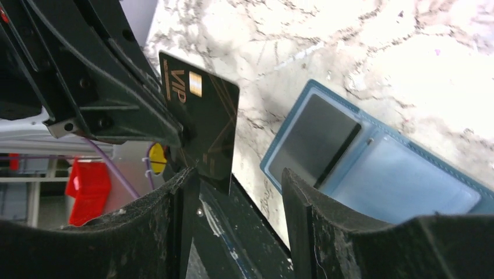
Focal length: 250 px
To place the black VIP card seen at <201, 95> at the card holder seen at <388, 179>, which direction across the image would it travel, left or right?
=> right
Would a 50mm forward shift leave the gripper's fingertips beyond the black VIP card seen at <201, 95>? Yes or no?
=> yes
